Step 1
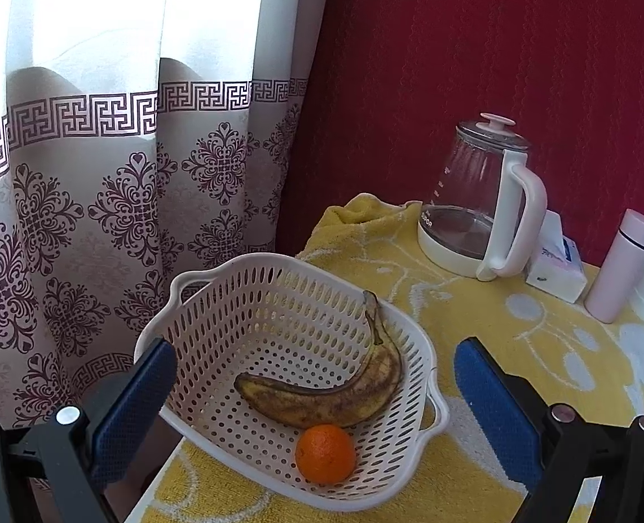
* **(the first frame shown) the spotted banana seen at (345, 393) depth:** 9 inches
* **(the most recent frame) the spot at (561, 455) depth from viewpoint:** 2 inches
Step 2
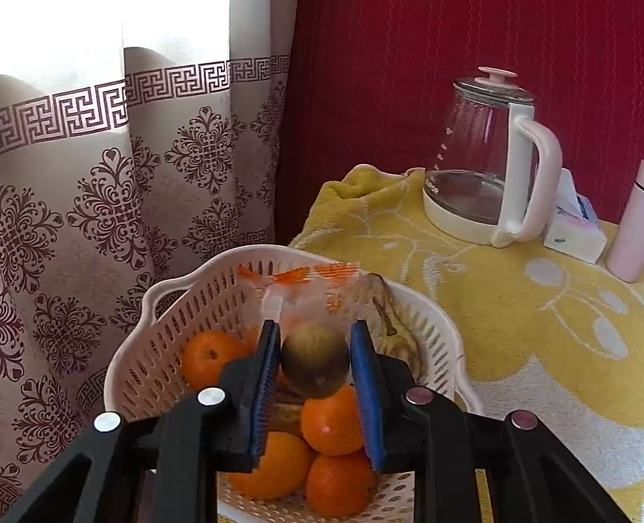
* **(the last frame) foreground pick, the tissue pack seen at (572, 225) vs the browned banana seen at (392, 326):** the browned banana
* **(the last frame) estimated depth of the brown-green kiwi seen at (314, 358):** 4 inches
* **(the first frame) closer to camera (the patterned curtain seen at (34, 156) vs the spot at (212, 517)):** the spot at (212, 517)
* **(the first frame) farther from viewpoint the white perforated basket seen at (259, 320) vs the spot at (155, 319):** the white perforated basket seen at (259, 320)
